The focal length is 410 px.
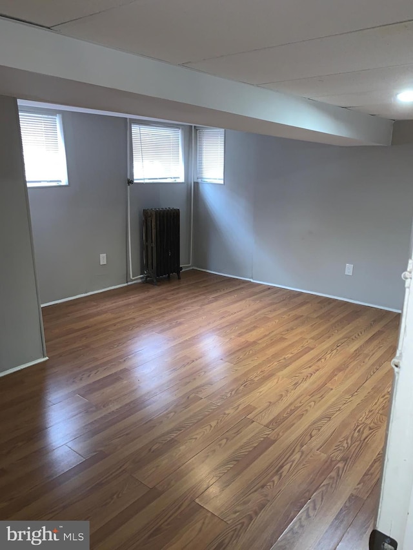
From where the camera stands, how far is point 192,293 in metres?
4.71

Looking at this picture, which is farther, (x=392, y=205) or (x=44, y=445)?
(x=392, y=205)

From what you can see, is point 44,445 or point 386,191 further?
point 386,191

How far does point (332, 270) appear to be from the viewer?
178 inches

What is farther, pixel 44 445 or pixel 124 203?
pixel 124 203

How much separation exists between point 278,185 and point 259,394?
278 cm

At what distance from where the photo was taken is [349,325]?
150 inches

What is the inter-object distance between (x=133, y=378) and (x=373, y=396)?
1.60 meters

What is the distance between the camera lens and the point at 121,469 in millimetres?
1972

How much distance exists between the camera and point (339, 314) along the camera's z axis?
407 cm

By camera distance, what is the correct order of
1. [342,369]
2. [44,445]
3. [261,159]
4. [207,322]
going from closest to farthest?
[44,445], [342,369], [207,322], [261,159]

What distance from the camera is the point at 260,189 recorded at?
486 centimetres

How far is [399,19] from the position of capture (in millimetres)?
1183

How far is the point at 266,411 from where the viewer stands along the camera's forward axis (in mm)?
2475

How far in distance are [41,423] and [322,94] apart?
2500 mm

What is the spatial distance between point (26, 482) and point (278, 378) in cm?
166

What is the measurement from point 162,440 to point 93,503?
50 cm

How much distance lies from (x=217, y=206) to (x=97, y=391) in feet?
10.7

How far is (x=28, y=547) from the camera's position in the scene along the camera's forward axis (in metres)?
1.61

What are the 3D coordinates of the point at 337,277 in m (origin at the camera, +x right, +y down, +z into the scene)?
(1.45, 0.03, 4.49)

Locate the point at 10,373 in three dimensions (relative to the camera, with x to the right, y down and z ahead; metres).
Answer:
(-1.37, 0.68, 2.84)

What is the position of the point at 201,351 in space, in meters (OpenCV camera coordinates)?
(-0.04, 0.61, 3.24)

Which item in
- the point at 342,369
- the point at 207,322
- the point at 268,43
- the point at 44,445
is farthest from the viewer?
the point at 207,322
